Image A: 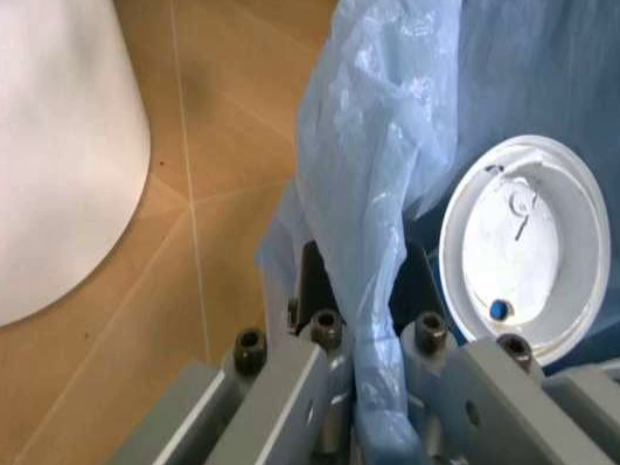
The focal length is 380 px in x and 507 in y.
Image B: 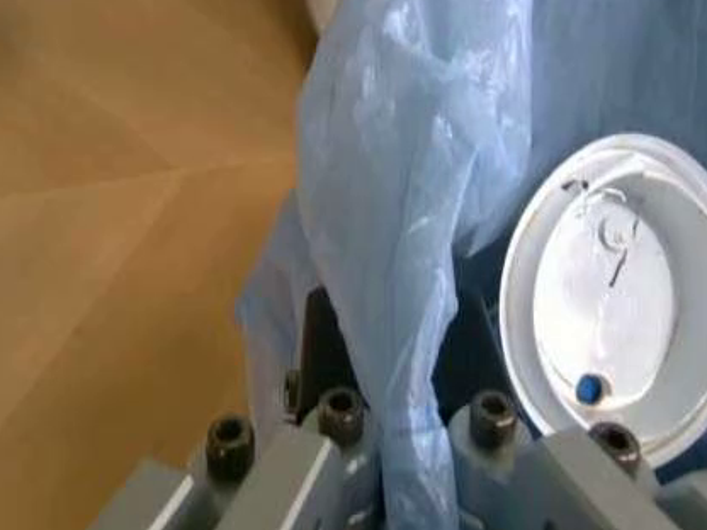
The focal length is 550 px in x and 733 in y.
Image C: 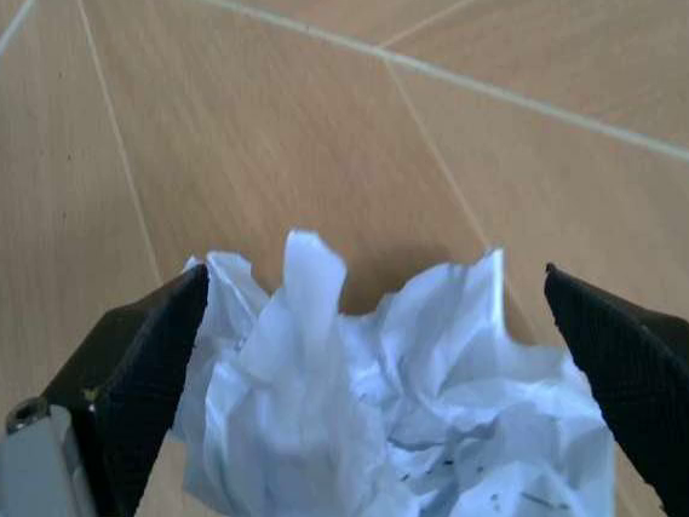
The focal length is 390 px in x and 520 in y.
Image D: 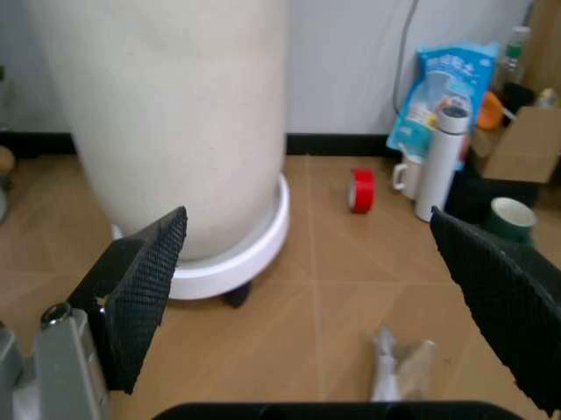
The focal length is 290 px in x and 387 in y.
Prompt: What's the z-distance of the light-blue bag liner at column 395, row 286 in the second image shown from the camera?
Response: 9.7 cm.

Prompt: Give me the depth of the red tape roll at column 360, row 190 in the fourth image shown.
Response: 73.2 cm.

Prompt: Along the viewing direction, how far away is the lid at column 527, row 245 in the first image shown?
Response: 19.5 cm.

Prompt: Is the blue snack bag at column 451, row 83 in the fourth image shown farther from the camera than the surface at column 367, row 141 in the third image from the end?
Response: Yes.

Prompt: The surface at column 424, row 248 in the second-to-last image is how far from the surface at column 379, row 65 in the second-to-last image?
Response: 9.0 cm.

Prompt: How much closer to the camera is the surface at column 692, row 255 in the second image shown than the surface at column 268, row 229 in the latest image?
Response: 39.1 cm.

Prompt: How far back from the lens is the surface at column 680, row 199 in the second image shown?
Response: 19.3 cm.

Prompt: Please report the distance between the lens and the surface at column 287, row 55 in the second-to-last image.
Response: 23.2 cm.

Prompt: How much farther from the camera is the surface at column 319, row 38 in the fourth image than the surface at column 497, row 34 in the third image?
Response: 59.2 cm.

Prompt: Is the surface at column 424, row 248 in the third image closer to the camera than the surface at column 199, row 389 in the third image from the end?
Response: Yes.

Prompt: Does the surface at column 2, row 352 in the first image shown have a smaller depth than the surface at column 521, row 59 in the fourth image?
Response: Yes.

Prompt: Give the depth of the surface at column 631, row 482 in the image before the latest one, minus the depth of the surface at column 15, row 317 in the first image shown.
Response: -25.7 cm.

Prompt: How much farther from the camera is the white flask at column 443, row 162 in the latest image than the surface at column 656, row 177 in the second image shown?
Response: 48.6 cm.

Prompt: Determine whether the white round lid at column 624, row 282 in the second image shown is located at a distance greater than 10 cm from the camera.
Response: Yes.

